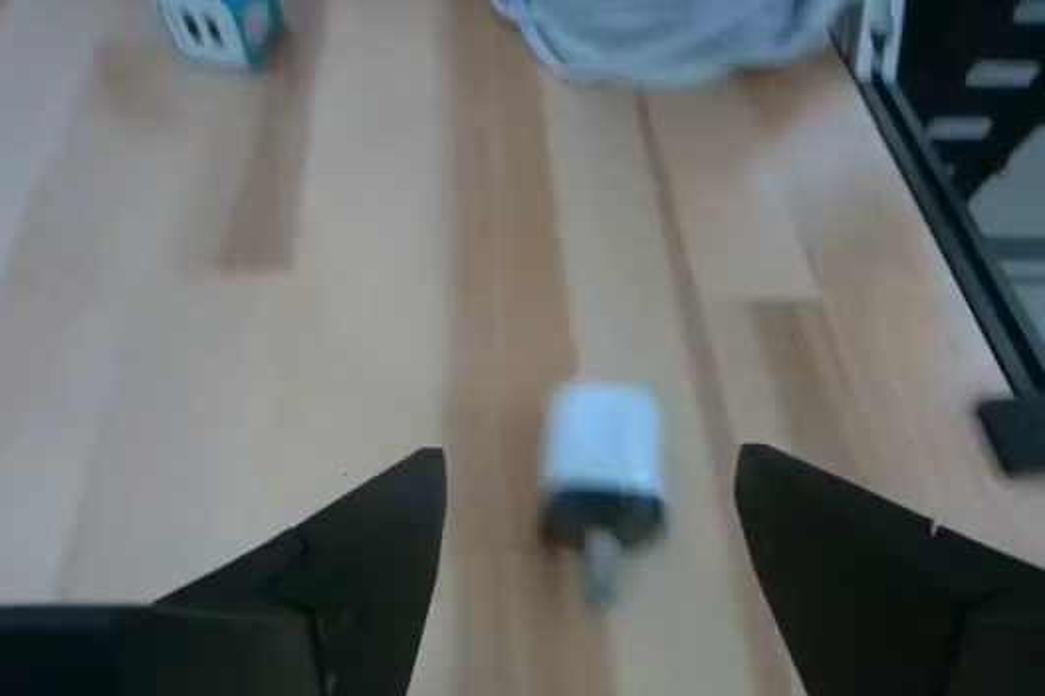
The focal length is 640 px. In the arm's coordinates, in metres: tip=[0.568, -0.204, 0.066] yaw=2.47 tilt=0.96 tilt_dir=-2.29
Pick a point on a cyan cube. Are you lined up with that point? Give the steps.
Cyan cube: at (227, 30)
Going straight down, the gripper lands at: (564, 587)
Offset right in the image ≈ -0.130 m
Offset up in the image ≈ 0.197 m
Image right, in the arm's axes = (cos(yaw), sin(yaw)) = (cos(2.47), sin(2.47)) = (-0.783, 0.622)
Image up, in the arm's axes = (-sin(yaw), cos(yaw)) = (-0.622, -0.783)
Move = offset right × image right + offset up × image up = -0.130 × (-0.783, 0.622) + 0.197 × (-0.622, -0.783) = (-0.021, -0.235) m
Target = tip + move = (0.568, -0.204) + (-0.021, -0.235) = (0.547, -0.439) m
Length of the move = √((-0.021)² + (-0.235)²) = 0.236 m
Lined up (within 0.02 m)? 0.236 ≥ 0.02, so no
